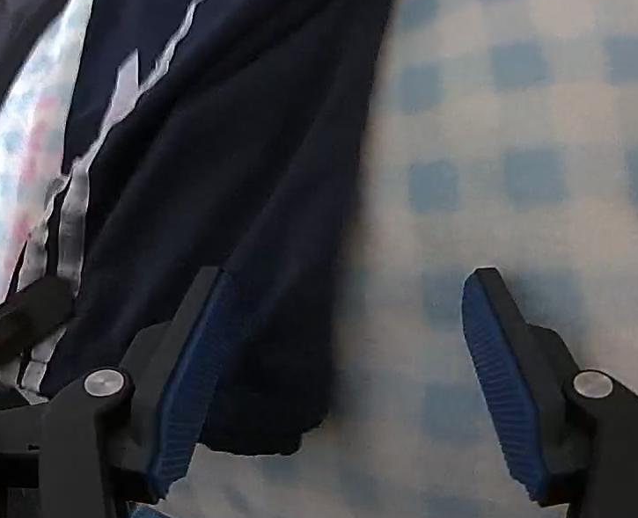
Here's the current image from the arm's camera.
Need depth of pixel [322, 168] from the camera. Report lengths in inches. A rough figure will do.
6 in
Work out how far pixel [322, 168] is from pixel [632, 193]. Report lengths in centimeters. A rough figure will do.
8 cm
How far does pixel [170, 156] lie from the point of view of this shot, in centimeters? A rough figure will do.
17 cm
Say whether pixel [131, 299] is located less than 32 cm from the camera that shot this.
yes
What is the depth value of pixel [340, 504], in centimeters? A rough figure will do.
15 cm
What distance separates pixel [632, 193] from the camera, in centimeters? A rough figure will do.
11 cm
